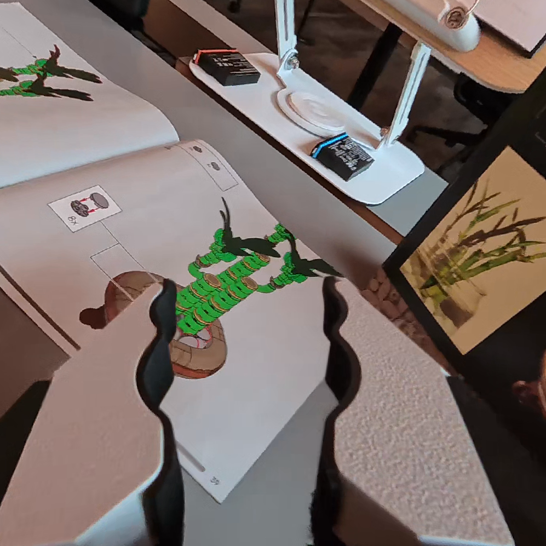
depth from camera for the spot at pixel (482,515)
Spell it out.
Answer:
Six centimetres.
Camera distance of the spot at pixel (218,503)? Spell it out.
Answer:
Seventeen centimetres.
Depth to the spot at pixel (287,4), please. Spell it out.
Answer:
Forty-three centimetres.
